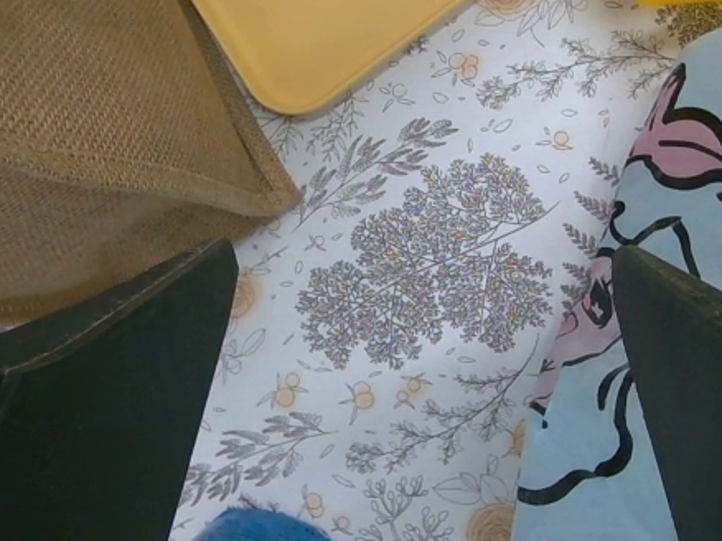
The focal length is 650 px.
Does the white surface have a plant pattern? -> Yes, it does.
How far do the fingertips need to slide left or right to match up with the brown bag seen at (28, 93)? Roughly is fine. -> left 13 cm
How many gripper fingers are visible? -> Two fingers.
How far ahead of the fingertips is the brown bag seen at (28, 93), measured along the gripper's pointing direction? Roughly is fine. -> 7 cm
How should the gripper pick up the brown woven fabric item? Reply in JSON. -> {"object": "brown woven fabric item", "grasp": "pinch a fold or edge", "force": "gentle but firm", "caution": "lift slowly so the fabric doesn't snag or drag other things"}
